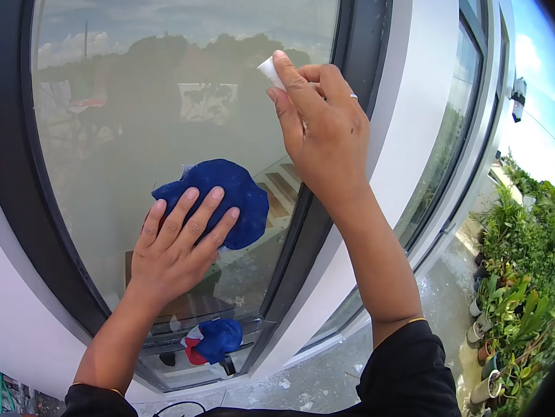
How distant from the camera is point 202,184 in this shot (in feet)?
0.809

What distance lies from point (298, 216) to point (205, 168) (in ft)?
0.586

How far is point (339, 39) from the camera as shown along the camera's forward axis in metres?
0.218

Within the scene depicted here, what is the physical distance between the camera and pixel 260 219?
302mm

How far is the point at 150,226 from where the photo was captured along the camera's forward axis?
0.229 meters

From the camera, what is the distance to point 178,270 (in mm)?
251

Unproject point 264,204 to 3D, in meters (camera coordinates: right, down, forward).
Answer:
(-0.016, -0.005, 0.286)

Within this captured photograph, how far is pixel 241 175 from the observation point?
0.848 feet

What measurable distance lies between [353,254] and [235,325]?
1.186ft

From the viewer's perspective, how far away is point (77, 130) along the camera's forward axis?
183.9cm

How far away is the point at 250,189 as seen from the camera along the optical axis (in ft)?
0.904

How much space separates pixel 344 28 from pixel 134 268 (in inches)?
15.53

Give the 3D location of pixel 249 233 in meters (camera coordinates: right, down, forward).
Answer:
(-0.038, 0.034, 0.312)

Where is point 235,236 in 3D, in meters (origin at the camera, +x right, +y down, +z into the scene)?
(-0.056, 0.038, 0.308)

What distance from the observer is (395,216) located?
1.579 feet

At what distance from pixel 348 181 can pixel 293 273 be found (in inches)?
11.71
